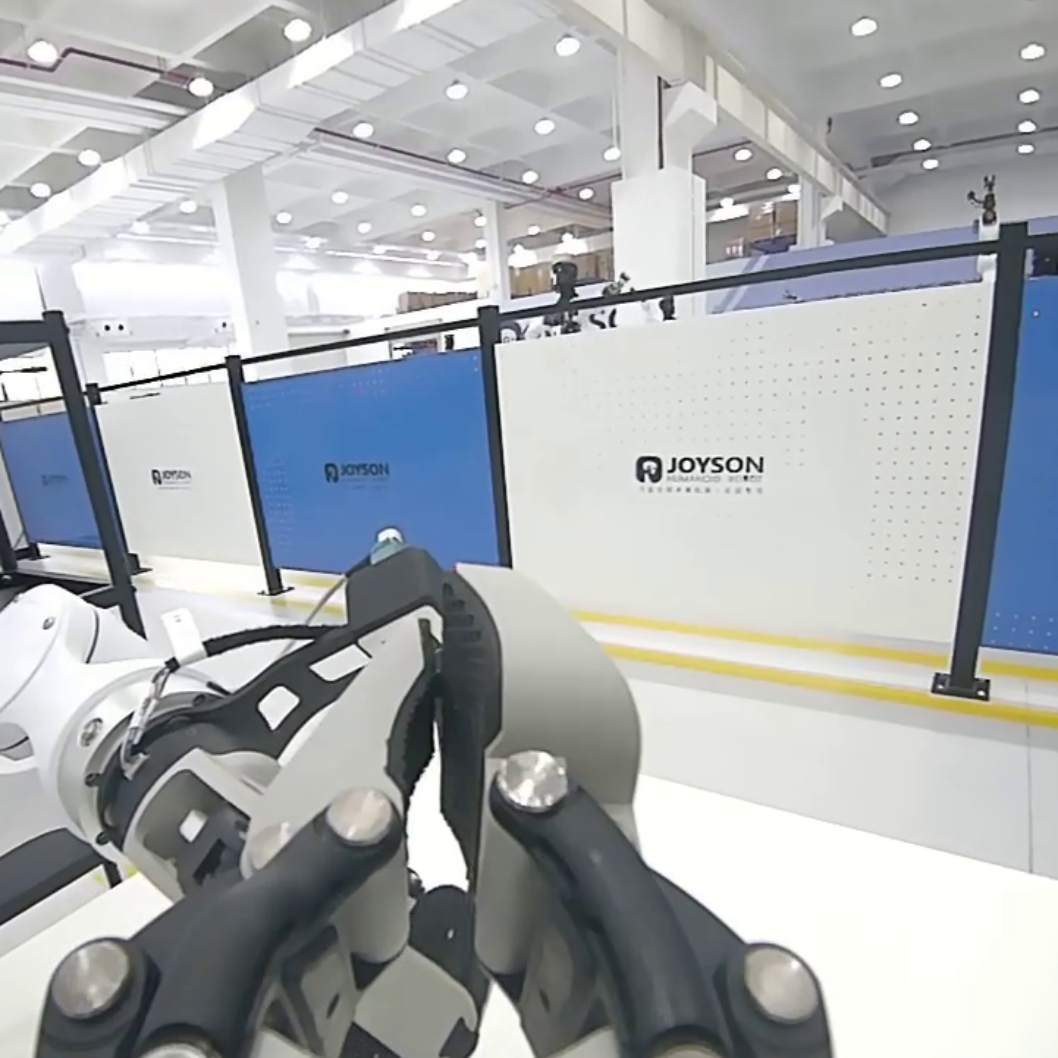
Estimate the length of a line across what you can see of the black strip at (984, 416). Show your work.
Real span ~ 108.2 cm
Edges: (959, 695), (1002, 226)
Apparent span = sqrt((1002 - 959)**2 + (695 - 226)**2) = 471 px
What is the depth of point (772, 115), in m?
5.374
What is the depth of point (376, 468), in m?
2.548
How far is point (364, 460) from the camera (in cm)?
256.0
